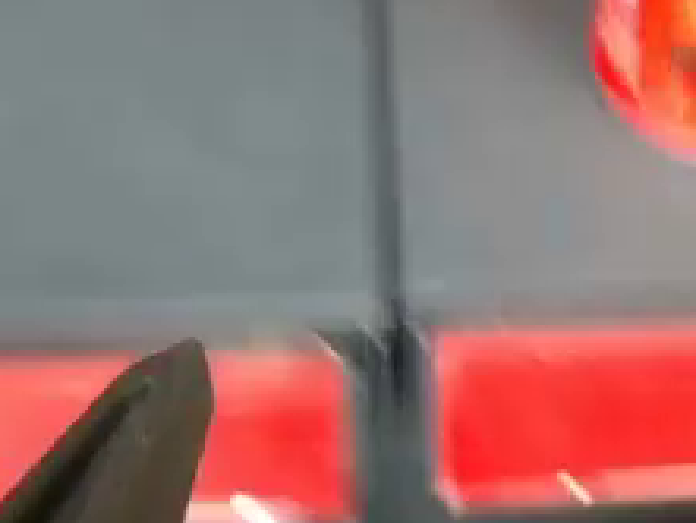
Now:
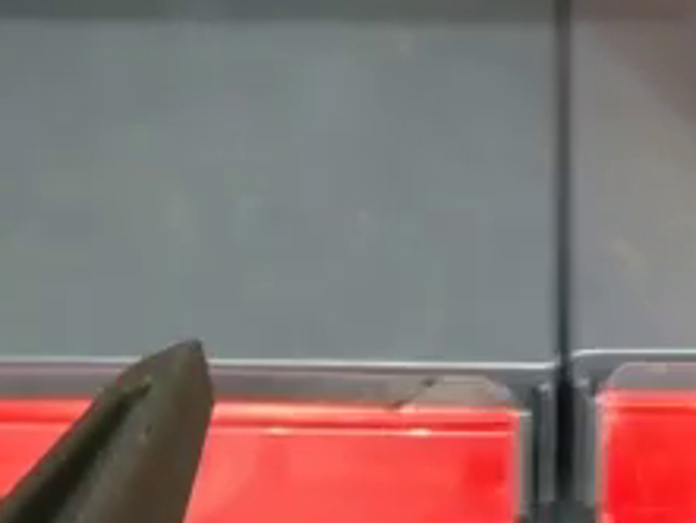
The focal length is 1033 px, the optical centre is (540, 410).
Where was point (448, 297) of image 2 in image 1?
[262, 236]
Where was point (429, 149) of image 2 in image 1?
[229, 56]
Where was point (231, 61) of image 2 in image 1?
out of view
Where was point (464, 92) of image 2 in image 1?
out of view
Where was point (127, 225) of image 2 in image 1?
out of view
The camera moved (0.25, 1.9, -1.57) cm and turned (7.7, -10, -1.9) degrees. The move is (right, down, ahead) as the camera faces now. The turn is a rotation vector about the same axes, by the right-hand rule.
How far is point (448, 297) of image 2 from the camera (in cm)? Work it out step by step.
Match in image 1: (262, 236)
Lens distortion: small
Without the rotation = (262, 236) rotated by (-7.7, 10, 1.9) degrees = (454, 374)
Disparity in y = 374 − 297 = 77 px
Pixels from centre = 374 − 410 = -36 px
Depth = (focal length × move down − pixels from centre × move ahead) ÷ disparity = (1033 × 1.9 − (-36) × (-1.57)) ÷ 77 = (1962.7 − 56.52) ÷ 77 = 1906.18 ÷ 77 = 24.8 cm
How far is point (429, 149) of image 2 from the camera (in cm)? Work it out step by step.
Match in image 1: (229, 56)
Lens distortion: small
Without the rotation = (229, 56) rotated by (-7.7, 10, 1.9) degrees = (434, 208)
Disparity in y = 208 − 149 = 59 px
Pixels from centre = 208 − 410 = -202 px
Depth = (focal length × move down − pixels from centre × move ahead) ÷ disparity = (1033 × 1.9 − (-202) × (-1.57)) ÷ 59 = (1962.7 − 317.14) ÷ 59 = 1645.56 ÷ 59 = 27.9 cm
